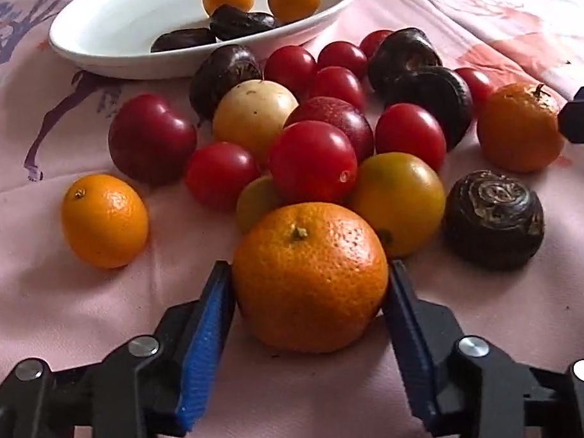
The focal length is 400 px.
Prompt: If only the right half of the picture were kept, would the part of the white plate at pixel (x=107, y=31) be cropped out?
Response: Yes.

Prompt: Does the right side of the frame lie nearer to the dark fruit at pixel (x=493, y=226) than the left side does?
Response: Yes.

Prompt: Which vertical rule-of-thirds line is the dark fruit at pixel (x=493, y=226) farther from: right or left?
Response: Left.

